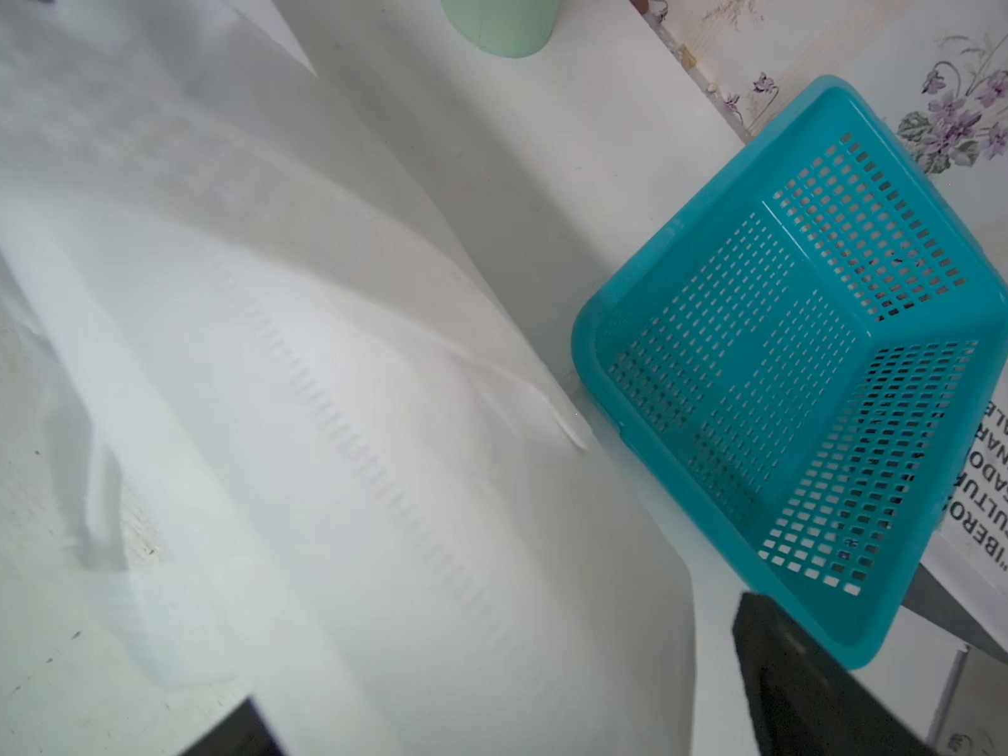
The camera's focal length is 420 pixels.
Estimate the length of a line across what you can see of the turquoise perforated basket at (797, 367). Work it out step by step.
Actual size ≈ 26.8 cm
Edges: (681, 210), (951, 497)
Size in the image = √((951 − 681)² + (497 − 210)²) = 394 px
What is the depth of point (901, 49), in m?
0.37
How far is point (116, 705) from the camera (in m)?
0.23
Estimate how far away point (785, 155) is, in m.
0.40
